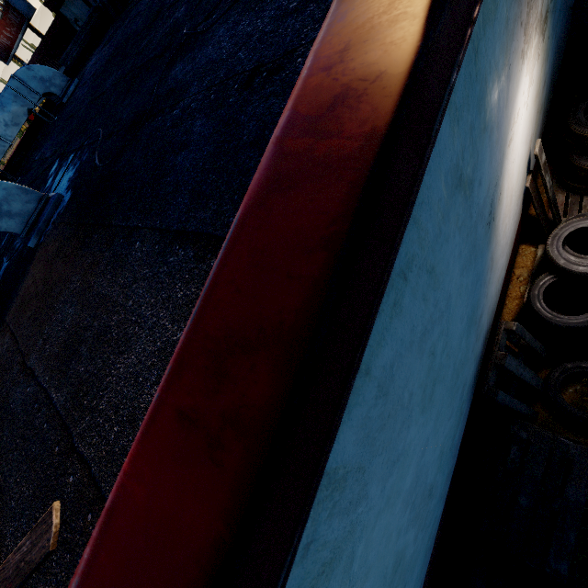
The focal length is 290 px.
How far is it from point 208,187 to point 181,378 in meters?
0.84

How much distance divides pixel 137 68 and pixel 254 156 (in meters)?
2.82

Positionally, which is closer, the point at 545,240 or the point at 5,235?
the point at 5,235

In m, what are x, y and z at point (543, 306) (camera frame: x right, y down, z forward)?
(2.69, 0.13, 3.17)

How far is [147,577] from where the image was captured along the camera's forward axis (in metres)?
0.48

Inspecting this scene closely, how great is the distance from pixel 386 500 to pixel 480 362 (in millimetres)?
2364

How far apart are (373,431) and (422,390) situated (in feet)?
1.75

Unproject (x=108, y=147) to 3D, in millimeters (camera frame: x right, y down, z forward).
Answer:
(-1477, -1169, 2346)

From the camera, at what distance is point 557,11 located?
2633mm

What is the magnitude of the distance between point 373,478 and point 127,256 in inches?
55.4

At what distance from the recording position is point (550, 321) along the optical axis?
10.1ft

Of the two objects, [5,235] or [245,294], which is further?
[5,235]

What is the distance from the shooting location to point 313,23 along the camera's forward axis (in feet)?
3.89

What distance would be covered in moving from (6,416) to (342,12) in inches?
87.4

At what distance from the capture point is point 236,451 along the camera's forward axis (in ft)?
1.56

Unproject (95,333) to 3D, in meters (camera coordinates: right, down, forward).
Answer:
(-0.86, 0.17, 1.27)

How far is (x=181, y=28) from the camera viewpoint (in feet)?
8.00

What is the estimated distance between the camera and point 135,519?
54 centimetres

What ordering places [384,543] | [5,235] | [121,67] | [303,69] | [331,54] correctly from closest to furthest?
[331,54]
[303,69]
[384,543]
[121,67]
[5,235]

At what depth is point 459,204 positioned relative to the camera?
4.30 ft

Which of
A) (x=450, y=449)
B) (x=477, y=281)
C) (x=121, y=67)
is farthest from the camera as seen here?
(x=121, y=67)

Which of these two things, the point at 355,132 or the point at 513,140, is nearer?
the point at 355,132

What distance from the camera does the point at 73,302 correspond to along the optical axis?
1.55m
